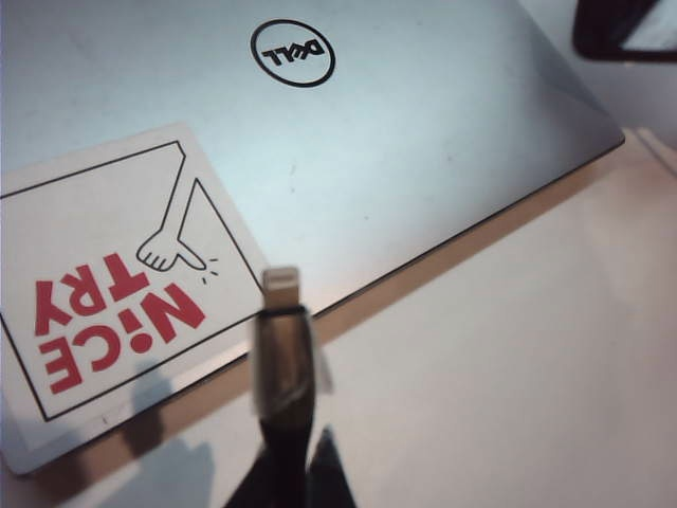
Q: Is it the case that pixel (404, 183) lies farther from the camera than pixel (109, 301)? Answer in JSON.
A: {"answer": true}
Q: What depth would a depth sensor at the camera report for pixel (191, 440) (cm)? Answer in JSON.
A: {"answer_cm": 17.0}
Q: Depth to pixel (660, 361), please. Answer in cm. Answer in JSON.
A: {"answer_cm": 24.6}
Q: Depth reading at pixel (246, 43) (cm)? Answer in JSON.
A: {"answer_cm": 22.2}
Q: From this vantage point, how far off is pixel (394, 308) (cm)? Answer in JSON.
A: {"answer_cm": 21.3}
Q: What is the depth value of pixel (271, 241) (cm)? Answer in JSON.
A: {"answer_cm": 18.7}
